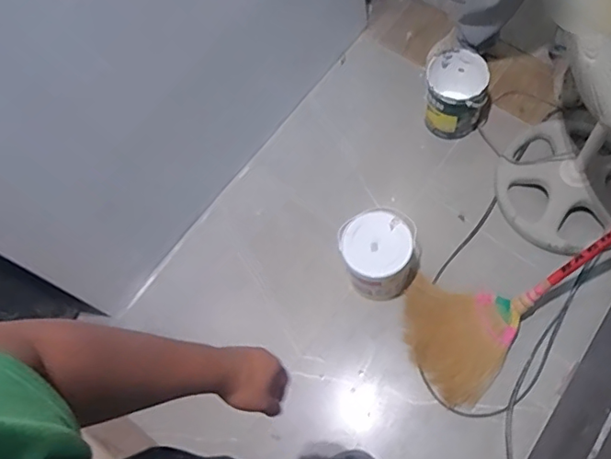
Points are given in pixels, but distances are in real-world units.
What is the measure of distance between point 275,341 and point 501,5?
3.483 ft

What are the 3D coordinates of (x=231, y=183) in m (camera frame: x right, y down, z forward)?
(-0.207, -0.133, 1.664)

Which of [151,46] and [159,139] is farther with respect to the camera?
[159,139]

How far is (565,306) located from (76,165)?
1221mm

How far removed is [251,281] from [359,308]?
0.318 metres

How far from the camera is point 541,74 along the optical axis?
1.701 meters

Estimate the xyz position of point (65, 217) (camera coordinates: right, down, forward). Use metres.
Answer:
(-0.511, -0.022, 1.267)

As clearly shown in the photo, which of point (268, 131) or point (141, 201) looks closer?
point (141, 201)

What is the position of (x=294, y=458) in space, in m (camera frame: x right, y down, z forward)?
(-0.021, 0.565, 1.326)

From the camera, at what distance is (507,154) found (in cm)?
153.8

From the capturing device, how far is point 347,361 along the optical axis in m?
1.403

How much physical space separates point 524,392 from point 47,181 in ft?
3.889

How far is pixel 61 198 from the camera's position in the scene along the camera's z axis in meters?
1.233

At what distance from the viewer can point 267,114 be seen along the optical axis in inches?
62.22

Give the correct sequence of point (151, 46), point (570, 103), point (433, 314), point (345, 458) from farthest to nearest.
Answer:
1. point (570, 103)
2. point (433, 314)
3. point (345, 458)
4. point (151, 46)

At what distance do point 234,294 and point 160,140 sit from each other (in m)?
0.466

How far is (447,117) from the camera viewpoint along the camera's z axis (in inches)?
59.51

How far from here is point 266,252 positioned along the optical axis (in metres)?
1.568

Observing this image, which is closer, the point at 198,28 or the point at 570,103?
the point at 198,28

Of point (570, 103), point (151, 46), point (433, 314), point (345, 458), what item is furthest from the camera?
point (570, 103)

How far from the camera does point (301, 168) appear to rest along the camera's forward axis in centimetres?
164.4

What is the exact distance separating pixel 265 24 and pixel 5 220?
69.8 cm

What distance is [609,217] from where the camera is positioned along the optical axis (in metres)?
1.407
